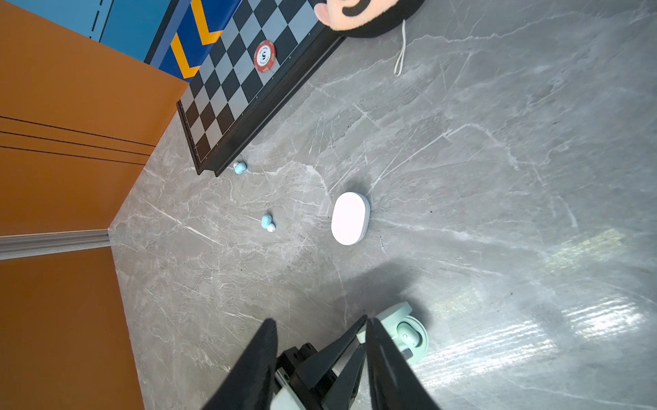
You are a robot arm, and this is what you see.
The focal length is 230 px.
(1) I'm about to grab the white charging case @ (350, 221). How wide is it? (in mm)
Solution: Something like 43 millimeters.
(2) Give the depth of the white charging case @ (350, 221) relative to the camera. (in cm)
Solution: The depth is 26.7 centimeters.
